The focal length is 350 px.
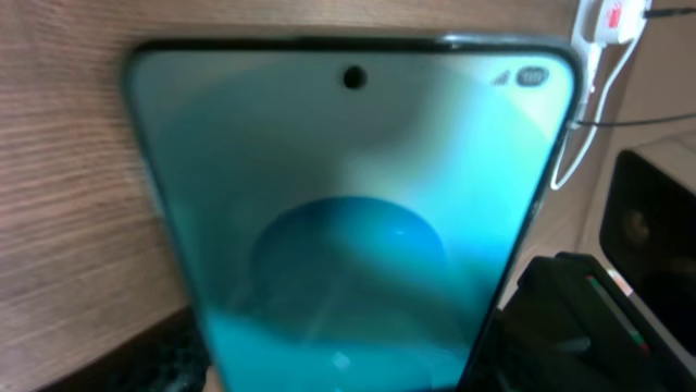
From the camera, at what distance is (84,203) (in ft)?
0.411

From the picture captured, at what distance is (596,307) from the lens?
11.9cm

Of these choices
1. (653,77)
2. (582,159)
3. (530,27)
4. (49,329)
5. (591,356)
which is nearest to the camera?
(591,356)

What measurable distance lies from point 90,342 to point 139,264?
0.035m

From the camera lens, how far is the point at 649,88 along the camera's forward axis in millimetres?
658

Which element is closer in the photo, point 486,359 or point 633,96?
point 486,359

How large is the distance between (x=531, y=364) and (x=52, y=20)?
6.22 inches

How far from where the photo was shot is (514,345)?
0.077 m

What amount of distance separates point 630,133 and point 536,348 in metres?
0.838

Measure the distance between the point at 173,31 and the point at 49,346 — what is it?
0.127 m

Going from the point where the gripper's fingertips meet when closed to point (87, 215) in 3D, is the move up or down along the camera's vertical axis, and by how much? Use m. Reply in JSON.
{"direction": "up", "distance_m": 0.027}

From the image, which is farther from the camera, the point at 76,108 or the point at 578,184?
the point at 578,184

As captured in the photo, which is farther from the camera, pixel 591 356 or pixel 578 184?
pixel 578 184

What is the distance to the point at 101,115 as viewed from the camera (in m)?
0.122

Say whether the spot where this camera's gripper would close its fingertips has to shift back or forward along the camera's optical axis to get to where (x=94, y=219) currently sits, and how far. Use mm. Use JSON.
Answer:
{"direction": "forward", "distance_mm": 34}

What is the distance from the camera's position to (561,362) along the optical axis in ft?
0.209

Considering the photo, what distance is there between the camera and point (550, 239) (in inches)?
24.39

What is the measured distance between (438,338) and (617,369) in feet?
0.207

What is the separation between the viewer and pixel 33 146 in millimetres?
112

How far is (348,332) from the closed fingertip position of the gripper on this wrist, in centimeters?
1.3

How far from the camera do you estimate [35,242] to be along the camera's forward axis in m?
0.119

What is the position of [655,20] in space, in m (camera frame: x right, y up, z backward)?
(0.549, 0.317, -0.627)

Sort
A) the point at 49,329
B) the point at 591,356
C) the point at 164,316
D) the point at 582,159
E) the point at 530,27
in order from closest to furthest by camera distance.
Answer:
the point at 591,356 < the point at 49,329 < the point at 164,316 < the point at 530,27 < the point at 582,159

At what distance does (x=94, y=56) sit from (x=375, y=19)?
0.451 ft

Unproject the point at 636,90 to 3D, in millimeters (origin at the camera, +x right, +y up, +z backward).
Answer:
(555, 205, -673)

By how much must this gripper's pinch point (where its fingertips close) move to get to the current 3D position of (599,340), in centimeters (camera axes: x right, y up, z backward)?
(8.0, -1.1, -1.4)

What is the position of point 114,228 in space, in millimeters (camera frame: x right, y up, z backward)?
(-90, -12, -135)
